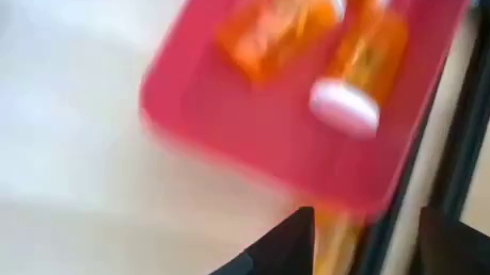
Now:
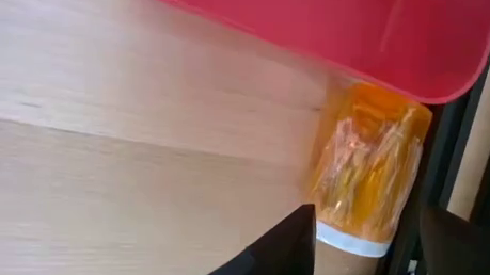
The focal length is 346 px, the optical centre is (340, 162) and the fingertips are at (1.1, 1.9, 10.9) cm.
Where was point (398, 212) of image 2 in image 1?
out of view
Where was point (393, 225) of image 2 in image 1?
out of view
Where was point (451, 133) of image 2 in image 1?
[377, 241]
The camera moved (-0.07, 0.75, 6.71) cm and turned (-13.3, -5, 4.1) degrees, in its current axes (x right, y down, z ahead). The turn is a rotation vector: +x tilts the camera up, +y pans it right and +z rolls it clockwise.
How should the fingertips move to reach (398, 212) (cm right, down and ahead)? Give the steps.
In image 1: out of view, so can't triangulate
Estimated depth ≈ 16.9 cm
Right of the camera = (x - centre x) × depth / focal length = (398 - 340) × 16.9 / 346 = 2.8 cm
Down from the camera = (y - centre y) × depth / focal length = (212 - 162) × 16.9 / 346 = 2.4 cm
From the fingertips = (right, down, depth) - fingertips = (2.8, 2.4, 16.9) - (1.1, 1.9, 10.9) = (1.7, 0.5, 6.0) cm
Between the fingers? no
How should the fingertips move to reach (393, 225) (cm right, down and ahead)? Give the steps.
In image 1: out of view, so can't triangulate
Estimated depth ≈ 16.7 cm
Right of the camera = (x - centre x) × depth / focal length = (393 - 340) × 16.7 / 346 = 2.6 cm
Down from the camera = (y - centre y) × depth / focal length = (225 - 162) × 16.7 / 346 = 3.0 cm
From the fingertips = (right, down, depth) - fingertips = (2.6, 3.0, 16.7) - (1.1, 1.9, 10.9) = (1.5, 1.1, 5.8) cm
Between the fingers? no
